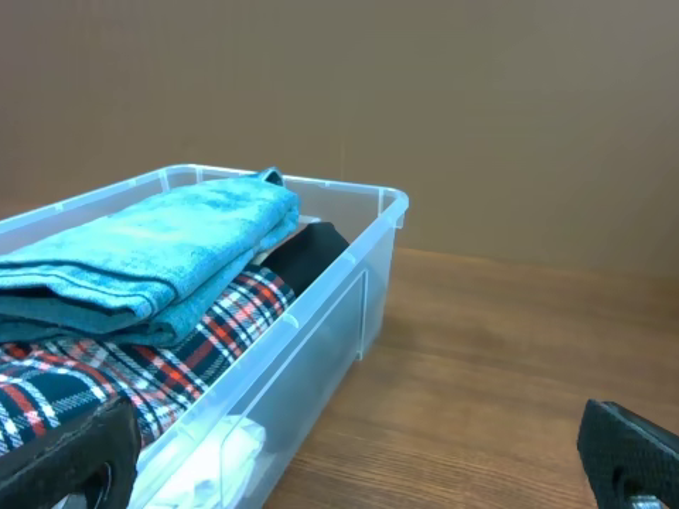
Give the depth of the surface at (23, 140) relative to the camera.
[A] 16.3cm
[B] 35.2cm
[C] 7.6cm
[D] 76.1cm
D
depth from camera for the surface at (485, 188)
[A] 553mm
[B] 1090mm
A
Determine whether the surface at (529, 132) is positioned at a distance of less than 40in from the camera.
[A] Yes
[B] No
A
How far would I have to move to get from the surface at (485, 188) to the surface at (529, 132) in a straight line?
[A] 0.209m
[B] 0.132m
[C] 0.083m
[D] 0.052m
C
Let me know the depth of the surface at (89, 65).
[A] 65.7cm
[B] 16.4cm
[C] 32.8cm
A
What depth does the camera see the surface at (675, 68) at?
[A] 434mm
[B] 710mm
A
